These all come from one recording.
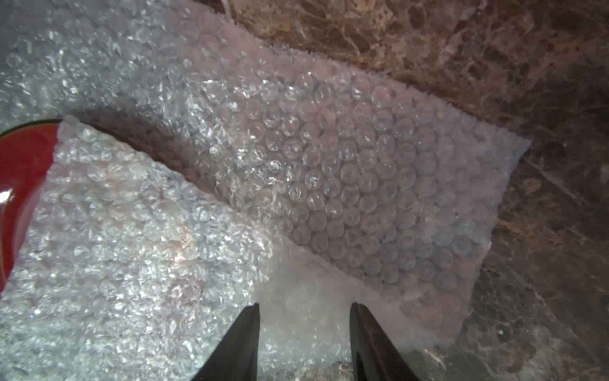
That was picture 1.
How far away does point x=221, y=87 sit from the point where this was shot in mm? 119
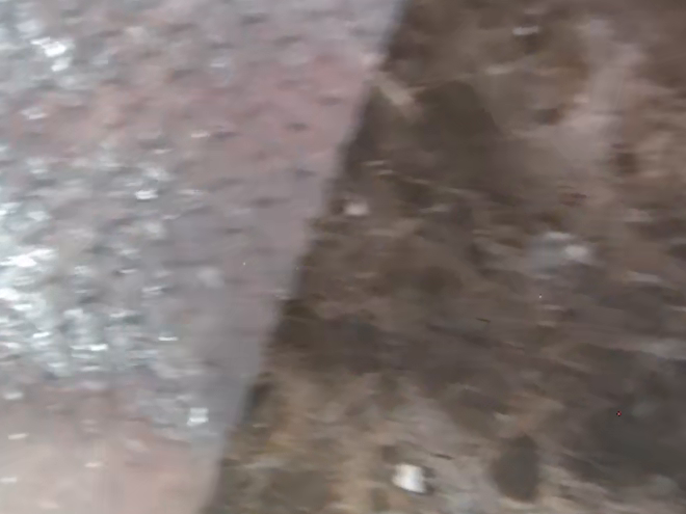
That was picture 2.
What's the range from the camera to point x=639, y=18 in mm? 214
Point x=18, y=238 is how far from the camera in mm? 157
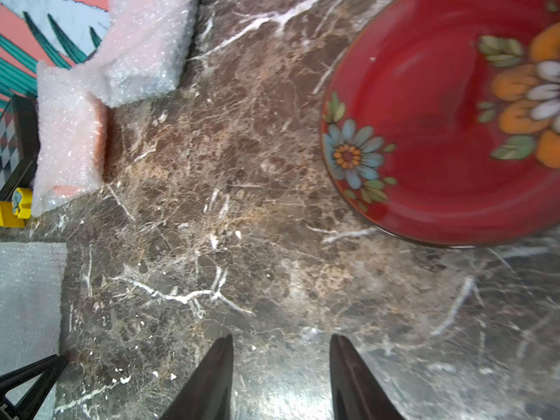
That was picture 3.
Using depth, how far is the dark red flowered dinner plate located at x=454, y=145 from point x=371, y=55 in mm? 84
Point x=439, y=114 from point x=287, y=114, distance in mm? 116
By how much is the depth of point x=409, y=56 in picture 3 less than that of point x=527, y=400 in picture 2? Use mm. 41
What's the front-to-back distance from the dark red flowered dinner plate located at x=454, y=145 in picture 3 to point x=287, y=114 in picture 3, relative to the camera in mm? 60
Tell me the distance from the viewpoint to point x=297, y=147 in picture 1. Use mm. 119
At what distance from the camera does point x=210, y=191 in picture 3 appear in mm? 246
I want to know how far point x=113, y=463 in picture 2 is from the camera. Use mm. 170
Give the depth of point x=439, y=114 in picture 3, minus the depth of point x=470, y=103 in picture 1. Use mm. 51
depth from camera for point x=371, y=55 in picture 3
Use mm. 176
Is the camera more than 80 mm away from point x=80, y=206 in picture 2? Yes
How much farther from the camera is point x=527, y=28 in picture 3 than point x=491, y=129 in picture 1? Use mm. 33
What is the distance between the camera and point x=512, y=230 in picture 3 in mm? 129
